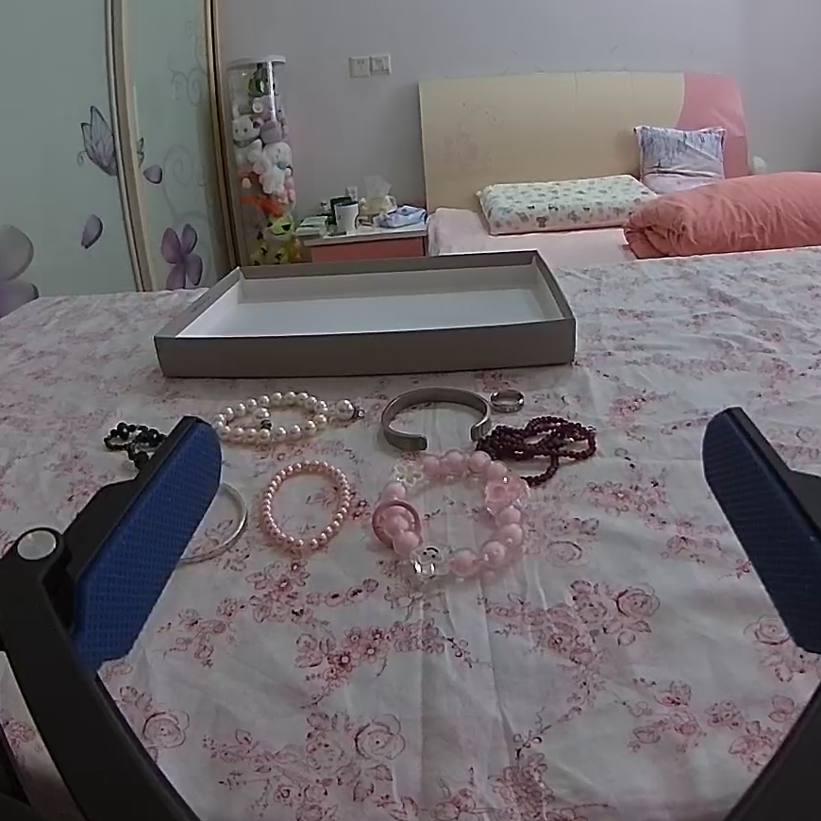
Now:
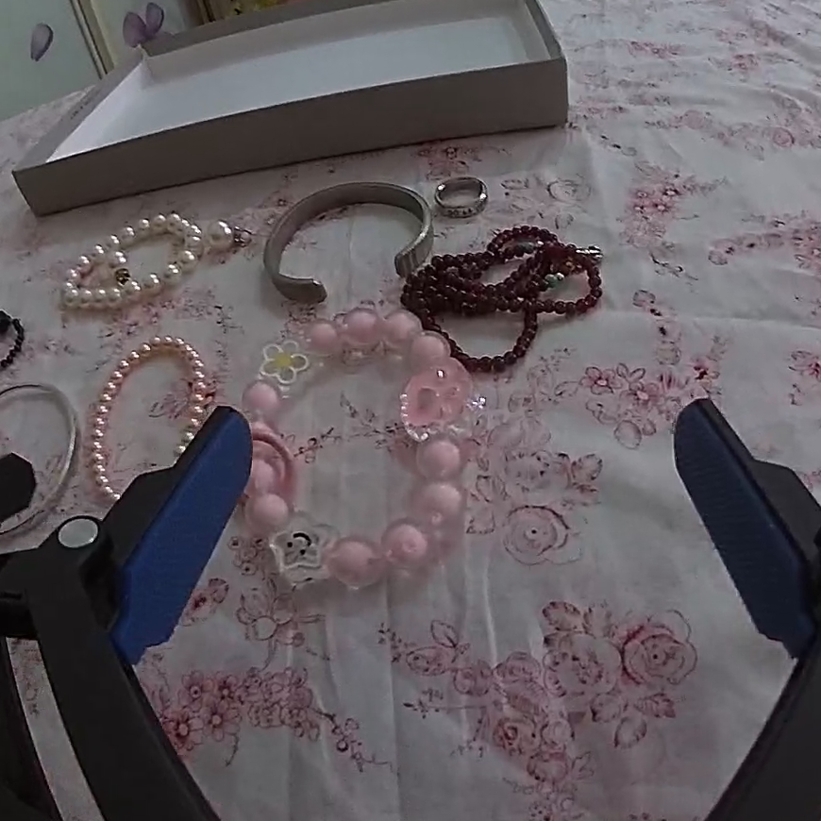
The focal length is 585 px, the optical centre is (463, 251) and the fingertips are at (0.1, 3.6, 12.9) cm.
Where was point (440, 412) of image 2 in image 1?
[508, 496]
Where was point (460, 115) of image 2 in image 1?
[502, 353]
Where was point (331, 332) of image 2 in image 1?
[436, 462]
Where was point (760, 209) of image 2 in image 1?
[695, 407]
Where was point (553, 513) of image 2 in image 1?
[573, 544]
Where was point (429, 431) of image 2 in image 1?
[503, 504]
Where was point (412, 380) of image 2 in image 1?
[489, 483]
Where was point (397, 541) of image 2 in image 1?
[490, 549]
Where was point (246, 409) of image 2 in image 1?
[385, 496]
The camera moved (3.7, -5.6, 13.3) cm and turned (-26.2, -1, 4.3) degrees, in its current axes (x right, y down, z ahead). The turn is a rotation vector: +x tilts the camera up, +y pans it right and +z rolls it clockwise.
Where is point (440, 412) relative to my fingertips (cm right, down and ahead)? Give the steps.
Match in image 1: (508, 496)
Lens distortion: too large to triangulate
Depth by eye ≈ 15.3 cm
Right of the camera = (x - centre x) · depth / focal length = (440 - 463) · 15.3 / 585 = -0.6 cm
Down from the camera = (y - centre y) · depth / focal length = (412 - 251) · 15.3 / 585 = 4.2 cm
From the fingertips = (right, down, depth) - fingertips = (-0.6, 4.2, 15.3) - (0.1, 3.6, 12.9) = (-0.7, 0.6, 2.4) cm
Would the fingertips close on that exact spot? no
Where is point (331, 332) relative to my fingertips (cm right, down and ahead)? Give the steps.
Match in image 1: (436, 462)
Lens distortion: too large to triangulate
Depth by eye ≈ 18.3 cm
Right of the camera = (x - centre x) · depth / focal length = (331 - 463) · 18.3 / 585 = -4.1 cm
Down from the camera = (y - centre y) · depth / focal length = (332 - 251) · 18.3 / 585 = 2.5 cm
From the fingertips = (right, down, depth) - fingertips = (-4.1, 2.5, 18.3) - (0.1, 3.6, 12.9) = (-4.2, -1.1, 5.4) cm
Would the fingertips close on that exact spot? no
